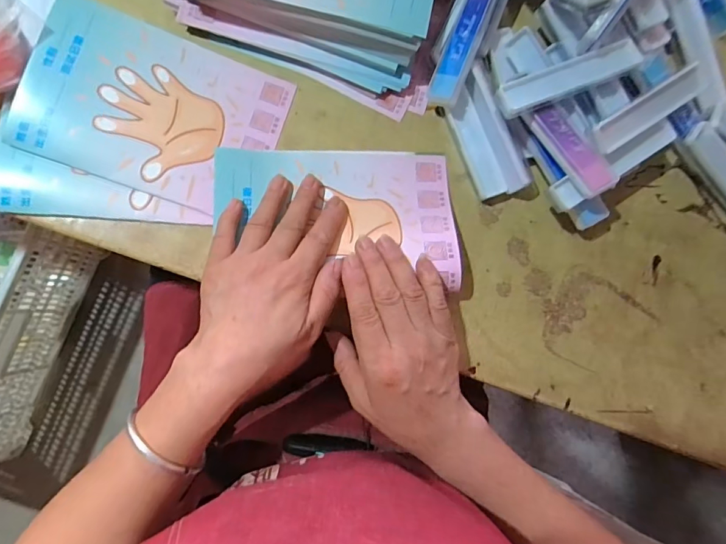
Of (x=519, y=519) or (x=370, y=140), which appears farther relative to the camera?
(x=370, y=140)

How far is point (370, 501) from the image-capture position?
30.3cm

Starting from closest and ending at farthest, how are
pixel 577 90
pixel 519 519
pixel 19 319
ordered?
pixel 519 519
pixel 577 90
pixel 19 319

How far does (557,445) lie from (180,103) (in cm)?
125.5

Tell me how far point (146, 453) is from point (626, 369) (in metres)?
0.419

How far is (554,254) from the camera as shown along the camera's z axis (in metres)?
0.426

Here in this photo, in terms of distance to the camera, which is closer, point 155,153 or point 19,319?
point 155,153

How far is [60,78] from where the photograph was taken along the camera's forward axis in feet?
1.187

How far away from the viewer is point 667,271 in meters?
0.448

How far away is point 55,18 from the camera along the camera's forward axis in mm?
364

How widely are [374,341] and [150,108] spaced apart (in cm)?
27.6

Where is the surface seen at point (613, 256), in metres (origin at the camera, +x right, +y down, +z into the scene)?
(0.237, -0.015, 0.437)

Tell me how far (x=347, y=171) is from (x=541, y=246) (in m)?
0.193

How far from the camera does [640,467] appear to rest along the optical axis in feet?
4.625

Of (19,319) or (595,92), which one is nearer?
(595,92)

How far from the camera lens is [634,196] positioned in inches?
17.78

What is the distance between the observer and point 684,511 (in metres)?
1.348

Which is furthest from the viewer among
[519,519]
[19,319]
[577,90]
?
[19,319]

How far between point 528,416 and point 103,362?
108.7cm

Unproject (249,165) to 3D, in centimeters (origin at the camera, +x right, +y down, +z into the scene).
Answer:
(-10.2, -9.5, 39.3)

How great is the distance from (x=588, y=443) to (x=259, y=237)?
1.237 meters

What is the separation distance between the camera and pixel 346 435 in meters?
0.420

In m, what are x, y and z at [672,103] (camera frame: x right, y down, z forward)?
(0.268, -0.147, 0.402)
